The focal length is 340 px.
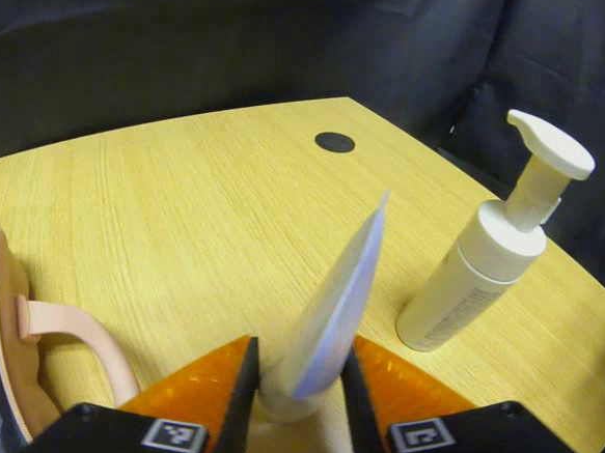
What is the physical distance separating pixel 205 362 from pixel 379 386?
0.067m

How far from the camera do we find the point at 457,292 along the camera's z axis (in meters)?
0.170

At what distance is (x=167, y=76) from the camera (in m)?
0.332

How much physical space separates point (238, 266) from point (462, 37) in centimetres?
65.6

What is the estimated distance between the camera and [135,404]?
80mm

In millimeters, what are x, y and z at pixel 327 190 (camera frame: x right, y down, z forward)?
(26, -42, 337)

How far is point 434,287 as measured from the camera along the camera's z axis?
0.187 m

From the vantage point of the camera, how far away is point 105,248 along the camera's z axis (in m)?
0.235

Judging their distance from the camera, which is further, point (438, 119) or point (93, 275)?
point (438, 119)

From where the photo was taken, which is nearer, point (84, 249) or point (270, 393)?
point (270, 393)

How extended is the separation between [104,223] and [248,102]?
27.7 cm

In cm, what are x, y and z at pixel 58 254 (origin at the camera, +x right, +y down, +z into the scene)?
(-20.3, 3.1, 21.9)

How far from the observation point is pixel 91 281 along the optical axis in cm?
21.2

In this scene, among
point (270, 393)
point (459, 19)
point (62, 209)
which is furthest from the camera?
point (459, 19)

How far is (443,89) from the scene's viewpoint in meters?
0.604

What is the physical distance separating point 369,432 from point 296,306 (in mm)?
158

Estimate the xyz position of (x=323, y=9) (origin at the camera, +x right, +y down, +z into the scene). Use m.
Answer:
(0.028, -0.333, 0.356)

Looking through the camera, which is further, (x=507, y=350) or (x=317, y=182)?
(x=317, y=182)

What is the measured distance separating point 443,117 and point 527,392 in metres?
0.672

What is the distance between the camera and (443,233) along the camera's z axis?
0.316m

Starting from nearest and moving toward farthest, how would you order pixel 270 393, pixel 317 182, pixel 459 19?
pixel 270 393
pixel 317 182
pixel 459 19

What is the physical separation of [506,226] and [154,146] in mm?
354

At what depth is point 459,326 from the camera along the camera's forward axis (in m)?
0.187
